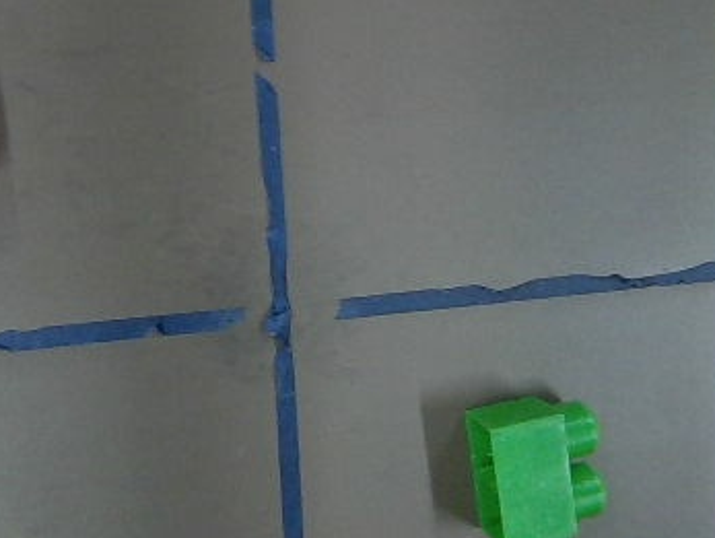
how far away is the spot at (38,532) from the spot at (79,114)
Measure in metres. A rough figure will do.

About 0.20 m

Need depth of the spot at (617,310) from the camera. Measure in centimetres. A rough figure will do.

About 50 cm

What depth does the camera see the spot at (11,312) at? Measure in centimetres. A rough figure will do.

About 42 cm

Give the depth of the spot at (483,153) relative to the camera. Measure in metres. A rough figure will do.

About 0.47 m

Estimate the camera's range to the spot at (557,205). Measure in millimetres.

About 483 mm

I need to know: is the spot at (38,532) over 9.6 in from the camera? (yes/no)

Yes

